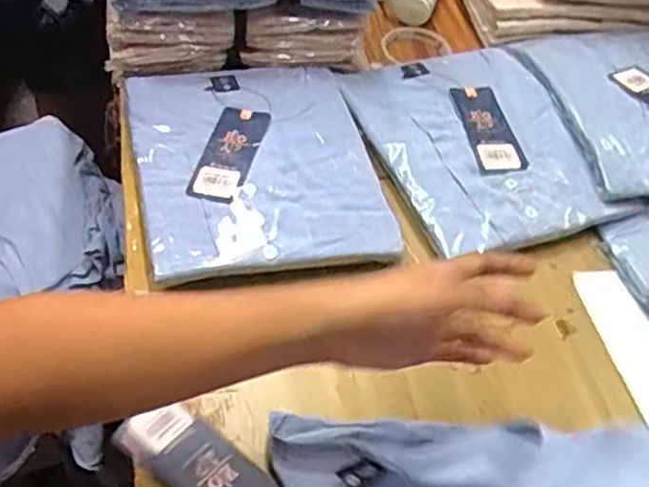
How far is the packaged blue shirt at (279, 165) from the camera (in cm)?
61.2
